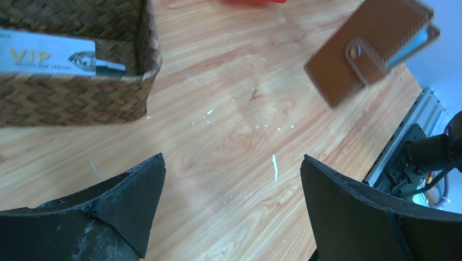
the wicker basket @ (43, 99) depth: 156 mm.
fingers to the card holder @ (387, 31) forward along the approach axis: 115 mm.
